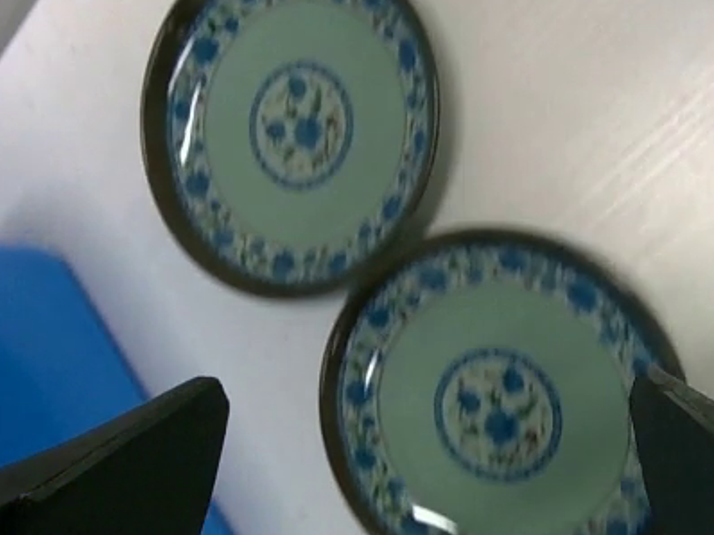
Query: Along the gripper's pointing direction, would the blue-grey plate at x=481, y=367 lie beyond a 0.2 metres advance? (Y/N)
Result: N
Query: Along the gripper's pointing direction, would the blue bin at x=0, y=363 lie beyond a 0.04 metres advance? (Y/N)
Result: Y
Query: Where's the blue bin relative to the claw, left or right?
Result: left
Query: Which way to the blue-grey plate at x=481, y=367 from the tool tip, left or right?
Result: For the blue-grey plate at x=481, y=367, it's right.
